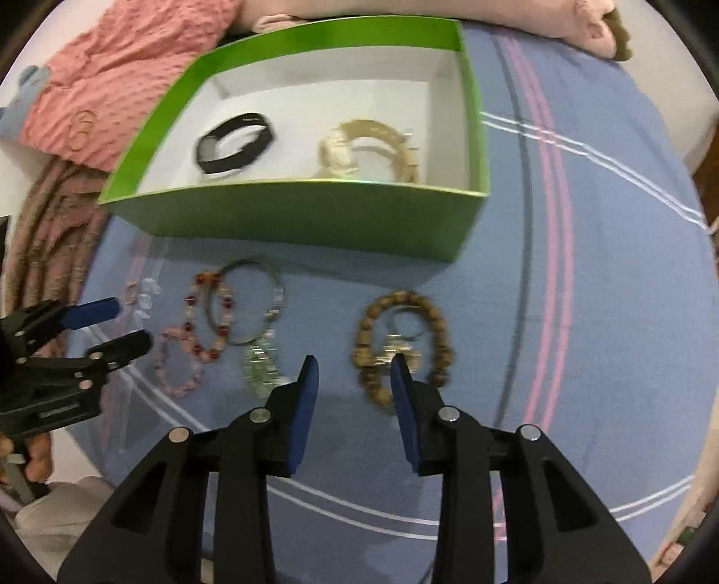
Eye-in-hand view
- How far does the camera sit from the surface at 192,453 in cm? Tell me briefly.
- Approximately 6 centimetres.
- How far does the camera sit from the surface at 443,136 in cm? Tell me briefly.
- Approximately 18 centimetres.
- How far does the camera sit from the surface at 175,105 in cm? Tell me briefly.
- Approximately 19 centimetres.
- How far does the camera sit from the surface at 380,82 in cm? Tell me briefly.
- Approximately 21 centimetres.
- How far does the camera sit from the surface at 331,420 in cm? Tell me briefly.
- Approximately 15 centimetres.
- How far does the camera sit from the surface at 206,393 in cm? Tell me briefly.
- Approximately 17 centimetres.
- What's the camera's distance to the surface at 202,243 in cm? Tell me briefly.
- Estimated at 20 centimetres.
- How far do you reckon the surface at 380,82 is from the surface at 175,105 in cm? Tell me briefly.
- roughly 21 centimetres
